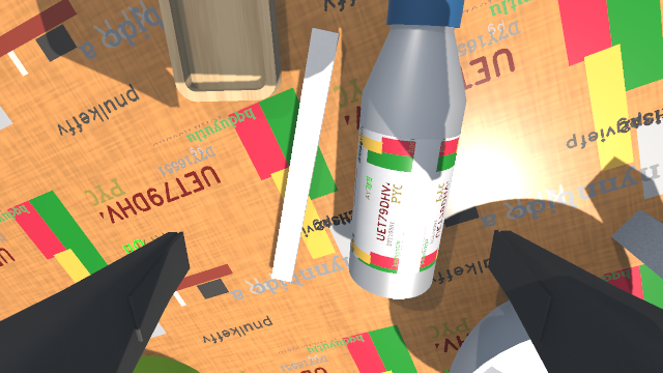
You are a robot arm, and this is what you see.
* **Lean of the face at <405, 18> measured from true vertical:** 55 degrees
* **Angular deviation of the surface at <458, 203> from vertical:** 90 degrees
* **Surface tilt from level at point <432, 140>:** 18 degrees
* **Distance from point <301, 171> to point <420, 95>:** 0.080 meters
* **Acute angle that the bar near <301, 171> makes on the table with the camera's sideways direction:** 79 degrees
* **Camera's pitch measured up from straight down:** 24 degrees
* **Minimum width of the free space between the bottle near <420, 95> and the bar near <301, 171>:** 0.019 meters
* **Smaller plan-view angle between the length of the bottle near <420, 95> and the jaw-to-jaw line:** 87 degrees
